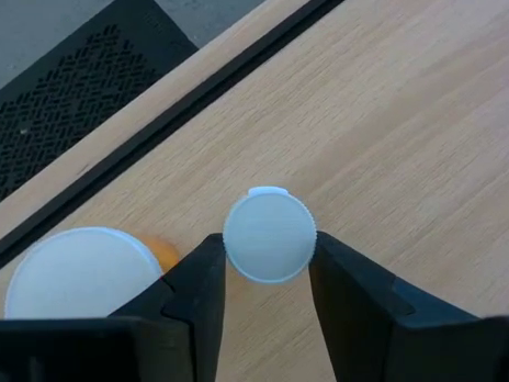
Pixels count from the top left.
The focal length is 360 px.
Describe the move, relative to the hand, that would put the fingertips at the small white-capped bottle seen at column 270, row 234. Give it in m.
Right by 0.000 metres, up by 0.011 metres, back by 0.011 metres.

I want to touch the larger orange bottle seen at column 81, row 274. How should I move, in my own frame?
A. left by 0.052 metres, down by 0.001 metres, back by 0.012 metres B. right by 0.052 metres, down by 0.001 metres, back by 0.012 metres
A

